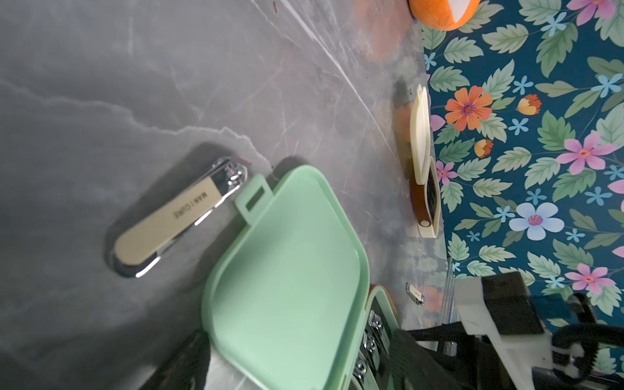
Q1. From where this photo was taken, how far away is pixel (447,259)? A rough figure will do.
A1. 59 cm

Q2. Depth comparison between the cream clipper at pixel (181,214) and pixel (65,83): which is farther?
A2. The cream clipper at pixel (181,214)

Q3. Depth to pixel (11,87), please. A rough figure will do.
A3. 6 cm

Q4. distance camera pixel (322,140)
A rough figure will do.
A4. 17 cm

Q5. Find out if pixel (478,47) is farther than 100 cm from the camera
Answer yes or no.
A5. No

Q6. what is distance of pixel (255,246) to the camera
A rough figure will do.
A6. 12 cm

